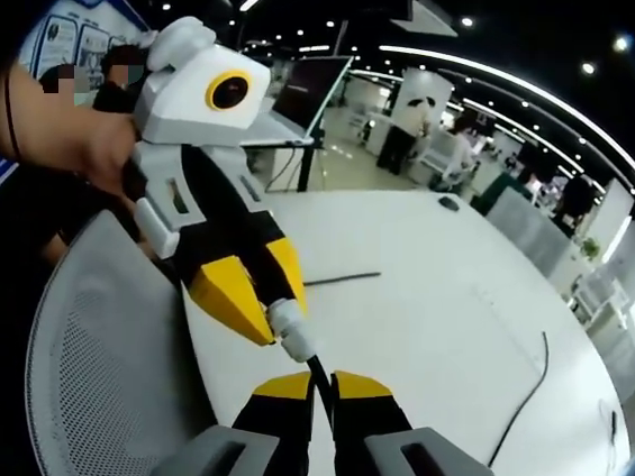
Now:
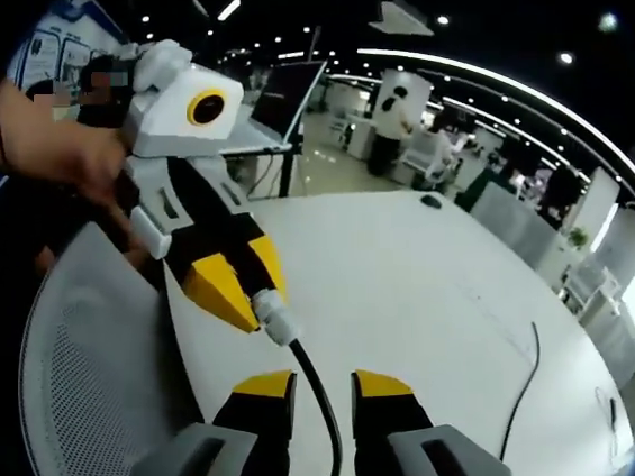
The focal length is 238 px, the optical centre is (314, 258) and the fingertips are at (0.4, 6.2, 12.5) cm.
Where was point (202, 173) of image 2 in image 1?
[219, 164]
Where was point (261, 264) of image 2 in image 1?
[279, 270]
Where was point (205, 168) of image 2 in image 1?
[222, 159]
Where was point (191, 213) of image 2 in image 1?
[204, 209]
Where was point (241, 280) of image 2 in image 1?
[256, 286]
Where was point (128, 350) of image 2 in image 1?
[142, 345]
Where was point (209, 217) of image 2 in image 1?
[224, 213]
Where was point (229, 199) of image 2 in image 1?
[248, 194]
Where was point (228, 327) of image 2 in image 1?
[241, 338]
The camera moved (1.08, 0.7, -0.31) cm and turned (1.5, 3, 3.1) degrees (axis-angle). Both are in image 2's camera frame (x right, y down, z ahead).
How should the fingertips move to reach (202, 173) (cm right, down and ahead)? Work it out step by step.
In image 1: (219, 164)
Lens distortion: too large to triangulate
Estimated depth: about 14.6 cm
Right of the camera: about -7.8 cm
Down from the camera: about -5.9 cm
Offset = (right, down, depth) - fingertips = (-7.8, -5.9, 14.6) - (0.4, 6.2, 12.5) = (-8.2, -12.1, 2.1) cm
Would the fingertips close on that exact spot? no
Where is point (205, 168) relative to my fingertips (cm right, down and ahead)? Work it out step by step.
In image 1: (222, 159)
Lens distortion: too large to triangulate
Estimated depth: about 15.0 cm
Right of the camera: about -7.9 cm
Down from the camera: about -6.4 cm
Offset = (right, down, depth) - fingertips = (-7.9, -6.4, 15.0) - (0.4, 6.2, 12.5) = (-8.3, -12.6, 2.5) cm
Would the fingertips close on that exact spot? no
